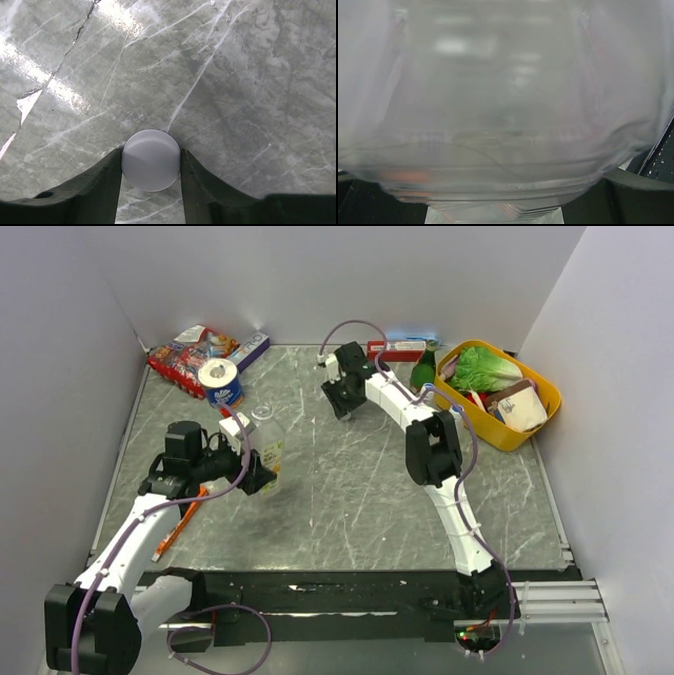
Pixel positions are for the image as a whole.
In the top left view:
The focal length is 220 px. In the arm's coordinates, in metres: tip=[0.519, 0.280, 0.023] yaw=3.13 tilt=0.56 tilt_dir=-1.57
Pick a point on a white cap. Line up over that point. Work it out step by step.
White cap: at (151, 157)
Going straight down, the gripper lands at: (150, 154)
Gap right in the image ≈ 0.001 m
Gap up in the image ≈ 0.004 m
Image right, in the arm's axes = (cos(yaw), sin(yaw)) = (cos(3.13), sin(3.13)) = (-1.000, 0.012)
Image up, in the arm's axes = (-sin(yaw), cos(yaw)) = (-0.012, -1.000)
Move = gap right × image right + gap up × image up = 0.001 × (-1.000, 0.012) + 0.004 × (-0.012, -1.000) = (-0.001, -0.004) m
Target = tip + move = (0.519, 0.280) + (-0.001, -0.004) = (0.518, 0.276) m
Distance to move = √((-0.001)² + (-0.004)²) = 0.004 m
Lined up before moving (within 0.02 m)? 0.004 < 0.02, so yes
